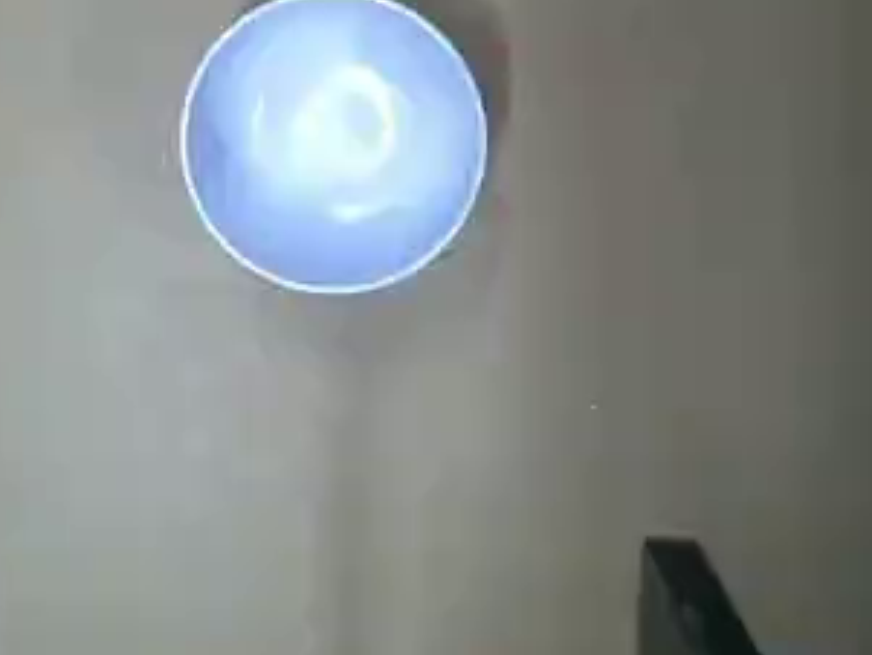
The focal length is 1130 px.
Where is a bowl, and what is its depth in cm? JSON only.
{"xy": [334, 117], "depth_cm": 53.5}
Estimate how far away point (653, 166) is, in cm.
54.3
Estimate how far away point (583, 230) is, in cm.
54.8
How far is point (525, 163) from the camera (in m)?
0.54
